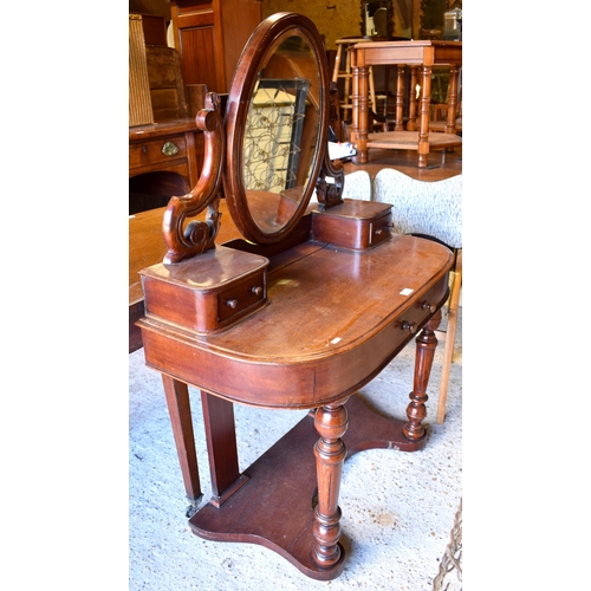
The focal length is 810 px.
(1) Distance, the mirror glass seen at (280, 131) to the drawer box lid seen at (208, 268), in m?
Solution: 0.454 m.
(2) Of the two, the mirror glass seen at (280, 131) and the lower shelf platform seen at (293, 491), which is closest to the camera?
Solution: The mirror glass.
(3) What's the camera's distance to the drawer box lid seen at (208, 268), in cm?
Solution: 188.8 cm.
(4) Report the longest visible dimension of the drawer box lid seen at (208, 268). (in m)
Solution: 0.297 m.
